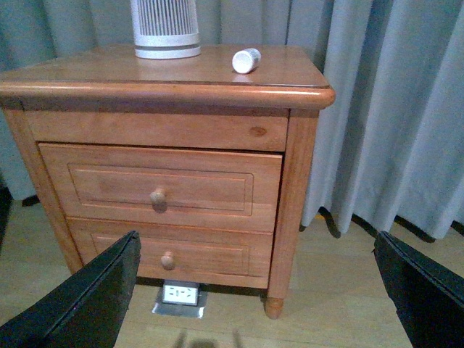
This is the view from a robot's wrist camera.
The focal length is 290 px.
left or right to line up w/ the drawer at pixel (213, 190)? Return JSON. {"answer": "left"}
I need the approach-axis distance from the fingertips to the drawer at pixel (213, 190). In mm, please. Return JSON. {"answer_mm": 302}
